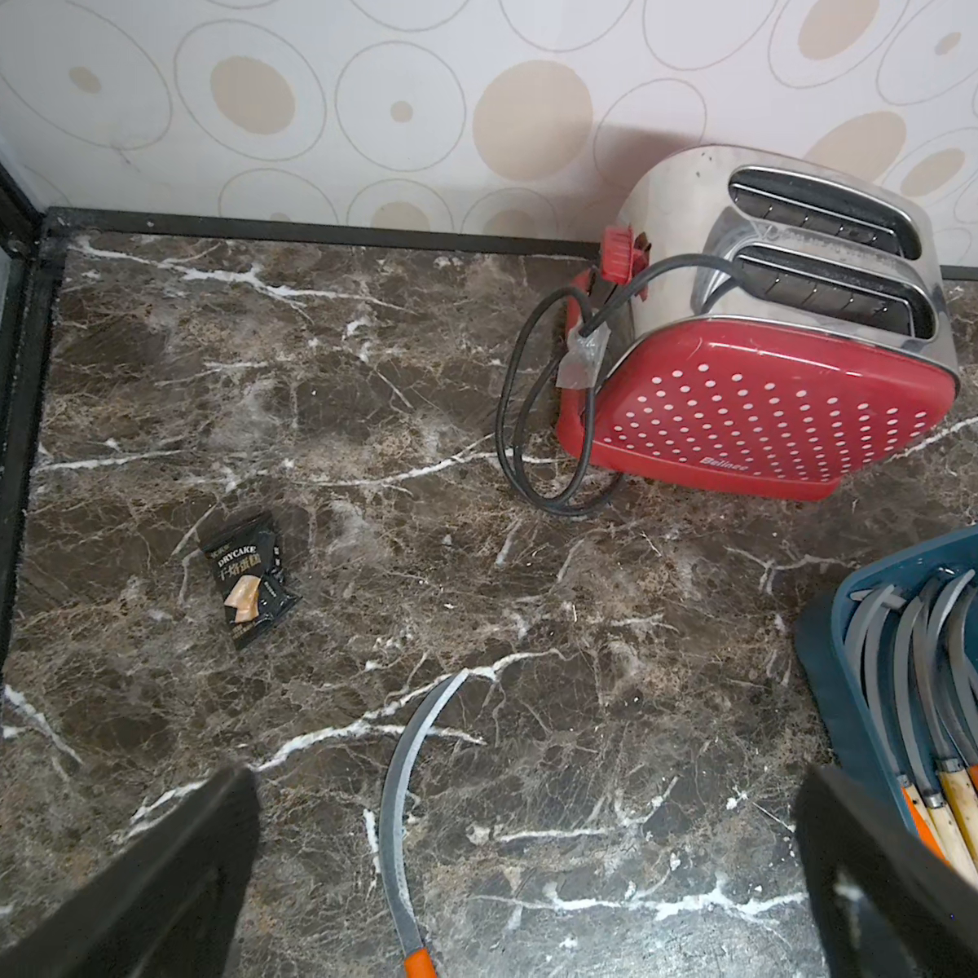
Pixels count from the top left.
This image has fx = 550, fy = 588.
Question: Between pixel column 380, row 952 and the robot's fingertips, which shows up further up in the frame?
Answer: The robot's fingertips are further up in the frame.

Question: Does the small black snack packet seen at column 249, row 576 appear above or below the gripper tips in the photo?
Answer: The small black snack packet seen at column 249, row 576 appears above the gripper tips in the photo.

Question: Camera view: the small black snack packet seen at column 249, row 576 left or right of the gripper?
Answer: Pretty sure it's left.

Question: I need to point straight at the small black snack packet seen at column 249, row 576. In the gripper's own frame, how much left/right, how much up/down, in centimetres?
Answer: It's 19.7 cm left and 14.0 cm down.

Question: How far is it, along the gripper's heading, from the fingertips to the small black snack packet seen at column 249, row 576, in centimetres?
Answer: About 25.8 cm, forward only.

